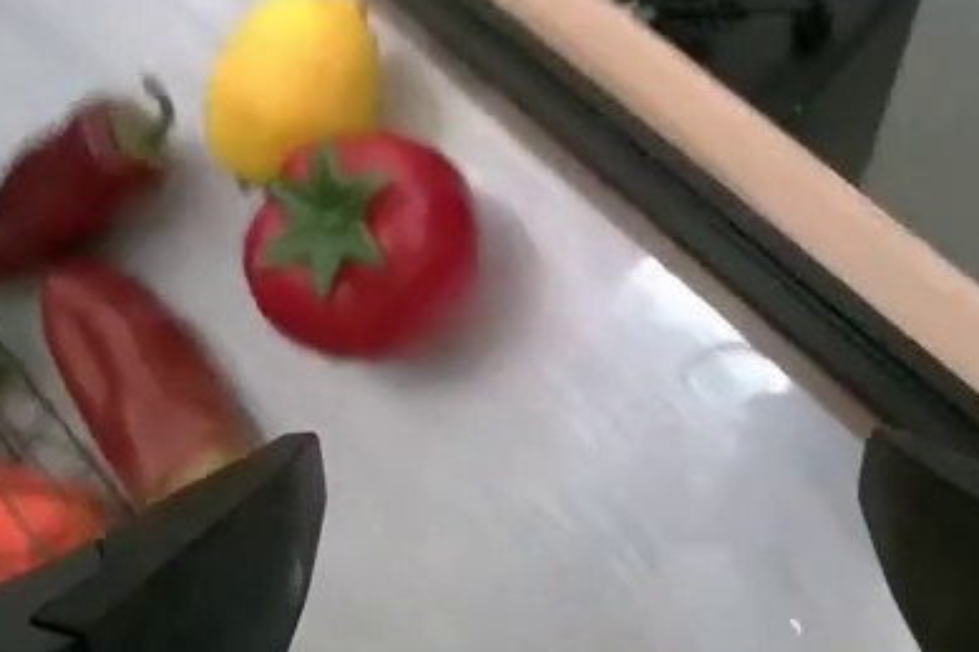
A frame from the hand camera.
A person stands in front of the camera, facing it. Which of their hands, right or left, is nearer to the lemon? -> Right
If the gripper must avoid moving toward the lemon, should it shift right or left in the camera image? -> Right
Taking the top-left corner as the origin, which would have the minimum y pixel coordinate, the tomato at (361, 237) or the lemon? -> The lemon
